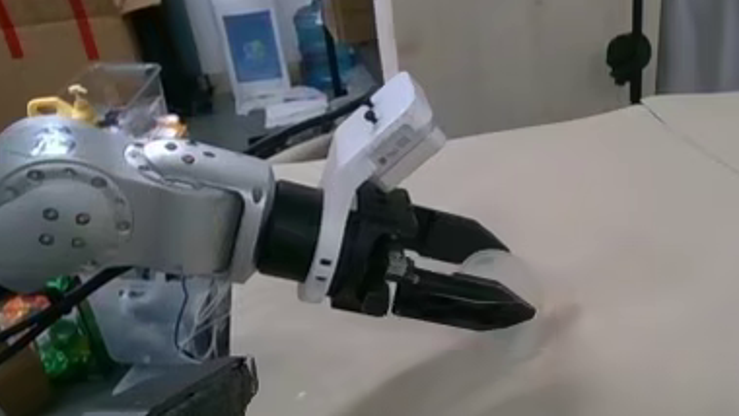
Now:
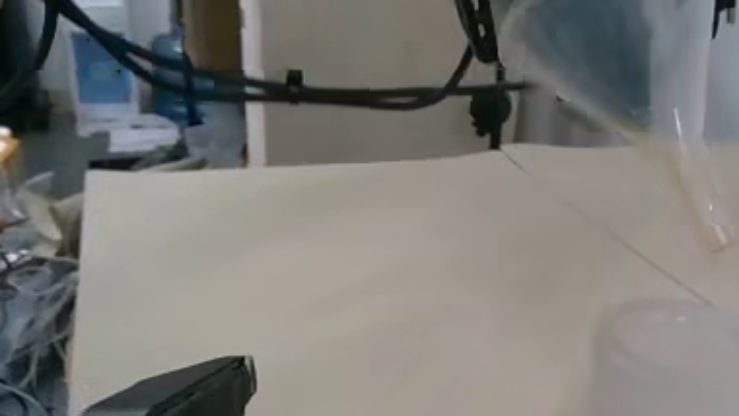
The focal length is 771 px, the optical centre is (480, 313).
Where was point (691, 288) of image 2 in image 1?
out of view
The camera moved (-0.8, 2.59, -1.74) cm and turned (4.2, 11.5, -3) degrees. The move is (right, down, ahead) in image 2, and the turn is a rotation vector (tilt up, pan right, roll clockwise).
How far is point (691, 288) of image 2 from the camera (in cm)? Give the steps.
Same point in image 1: out of view, so can't triangulate
Estimated depth ≈ 56.7 cm
